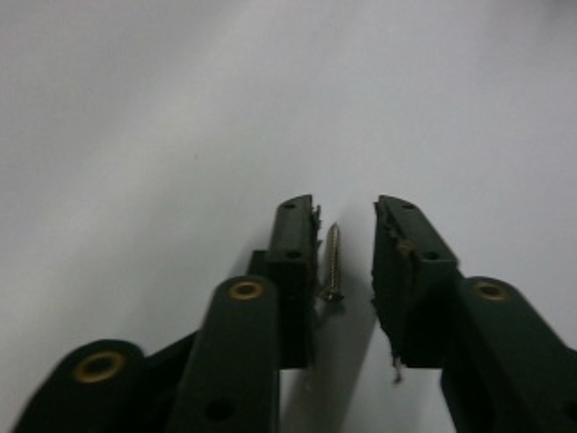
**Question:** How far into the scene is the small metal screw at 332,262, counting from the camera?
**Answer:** about 4.5 inches

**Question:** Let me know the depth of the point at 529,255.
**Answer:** about 4.8 inches

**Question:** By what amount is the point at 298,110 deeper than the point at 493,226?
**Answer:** about 0.8 inches

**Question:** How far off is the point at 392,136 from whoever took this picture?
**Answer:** about 5.6 inches

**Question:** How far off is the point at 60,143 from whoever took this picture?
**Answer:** about 5.2 inches

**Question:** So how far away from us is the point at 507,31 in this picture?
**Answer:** about 6.9 inches

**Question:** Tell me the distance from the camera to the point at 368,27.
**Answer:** about 6.7 inches

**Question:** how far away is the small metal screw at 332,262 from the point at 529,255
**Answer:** about 2.5 inches

